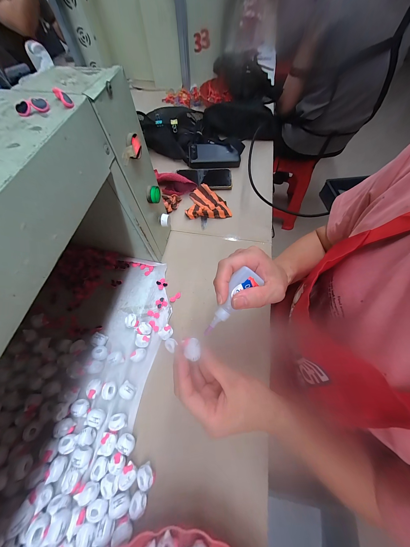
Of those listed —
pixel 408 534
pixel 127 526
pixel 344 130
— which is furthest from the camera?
pixel 344 130

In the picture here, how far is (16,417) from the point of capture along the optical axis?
276 millimetres

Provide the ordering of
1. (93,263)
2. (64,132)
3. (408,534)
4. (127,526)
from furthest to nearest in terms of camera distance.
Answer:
(93,263)
(127,526)
(408,534)
(64,132)

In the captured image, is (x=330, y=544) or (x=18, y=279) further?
(x=330, y=544)

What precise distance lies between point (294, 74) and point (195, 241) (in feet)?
2.69

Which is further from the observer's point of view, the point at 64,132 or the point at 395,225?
the point at 395,225

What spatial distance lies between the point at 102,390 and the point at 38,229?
0.864ft

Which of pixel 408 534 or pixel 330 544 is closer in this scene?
pixel 408 534

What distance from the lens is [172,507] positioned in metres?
0.25

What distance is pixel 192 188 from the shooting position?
50.5cm

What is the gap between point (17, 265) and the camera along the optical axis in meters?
0.13

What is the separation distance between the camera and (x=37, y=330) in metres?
0.34

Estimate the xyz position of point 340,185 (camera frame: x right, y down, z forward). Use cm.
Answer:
(109.6, -71.4, 149.4)

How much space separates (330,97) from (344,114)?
0.09m

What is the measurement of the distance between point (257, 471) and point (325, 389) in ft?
0.53

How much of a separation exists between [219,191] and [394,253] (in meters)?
0.42

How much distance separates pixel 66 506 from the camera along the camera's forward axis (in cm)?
23.3

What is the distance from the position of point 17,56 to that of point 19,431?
1542 mm

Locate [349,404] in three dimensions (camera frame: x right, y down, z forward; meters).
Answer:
(0.158, 0.143, 0.201)

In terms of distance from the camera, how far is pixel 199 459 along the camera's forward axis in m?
0.28

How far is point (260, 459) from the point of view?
0.27 meters

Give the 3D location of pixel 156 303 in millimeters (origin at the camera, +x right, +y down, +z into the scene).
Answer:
(-98, 61, 376)

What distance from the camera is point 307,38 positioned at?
620 mm
